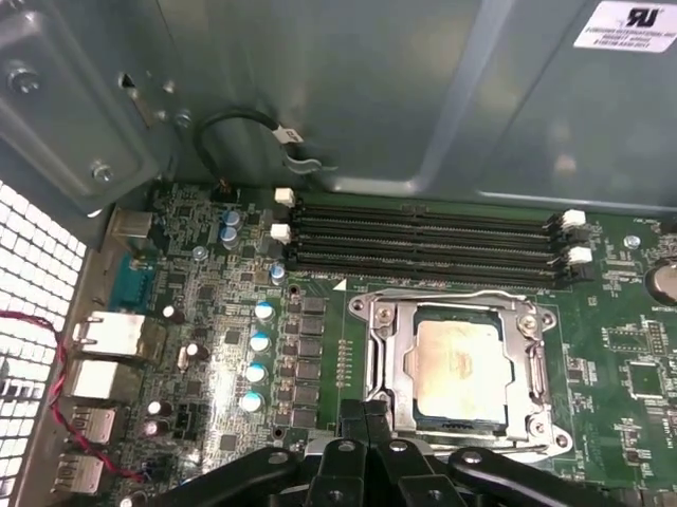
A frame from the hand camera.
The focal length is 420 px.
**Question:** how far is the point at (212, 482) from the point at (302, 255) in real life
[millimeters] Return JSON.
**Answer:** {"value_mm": 129}

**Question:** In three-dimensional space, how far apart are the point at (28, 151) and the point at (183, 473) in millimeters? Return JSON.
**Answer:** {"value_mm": 137}

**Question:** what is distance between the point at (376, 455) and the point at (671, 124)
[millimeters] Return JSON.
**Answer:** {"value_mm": 173}

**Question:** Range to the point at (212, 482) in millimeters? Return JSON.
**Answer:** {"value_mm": 95}

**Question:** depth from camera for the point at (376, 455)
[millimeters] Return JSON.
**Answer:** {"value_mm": 113}

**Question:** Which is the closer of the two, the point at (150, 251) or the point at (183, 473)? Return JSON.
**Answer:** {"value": "point at (183, 473)"}

